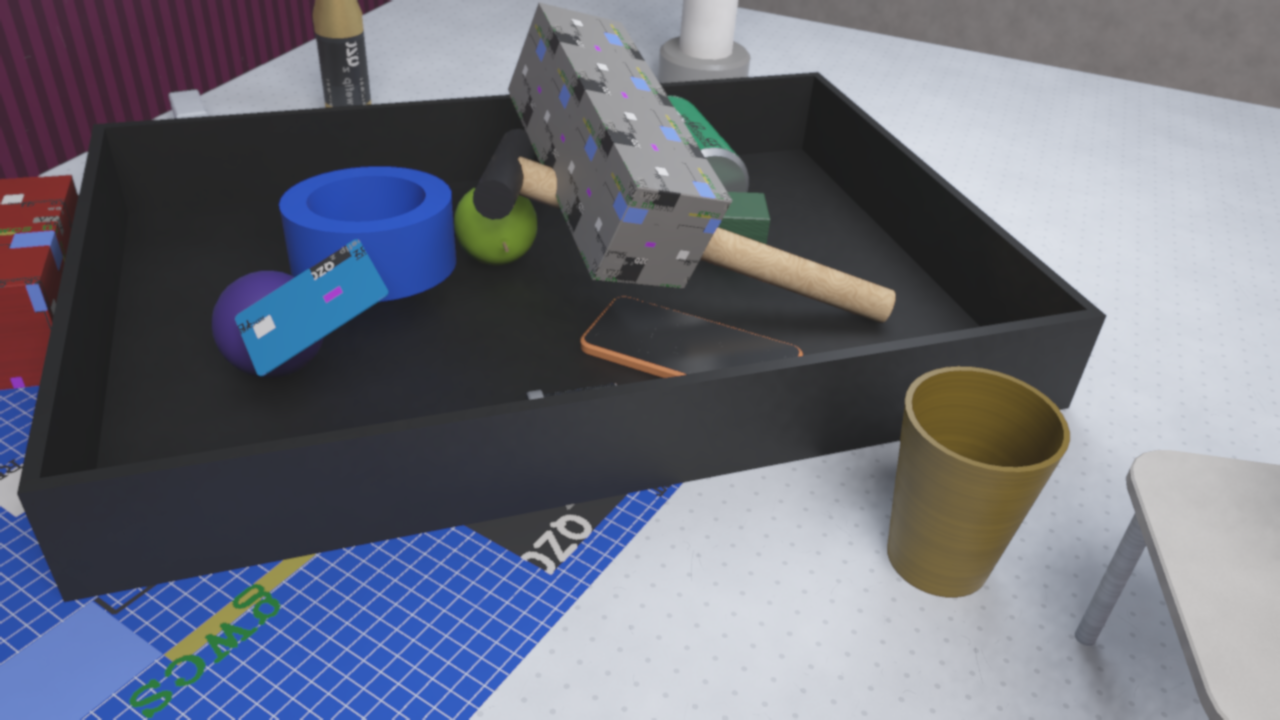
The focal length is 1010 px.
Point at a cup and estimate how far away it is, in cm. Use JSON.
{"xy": [960, 494], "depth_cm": 48.3}
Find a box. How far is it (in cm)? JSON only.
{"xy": [615, 150], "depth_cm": 61.4}
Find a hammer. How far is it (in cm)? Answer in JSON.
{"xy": [722, 250], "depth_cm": 70.1}
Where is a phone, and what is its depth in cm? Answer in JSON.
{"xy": [674, 341], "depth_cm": 68.7}
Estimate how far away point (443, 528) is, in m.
0.55
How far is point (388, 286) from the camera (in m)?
0.64
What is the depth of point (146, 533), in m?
0.49
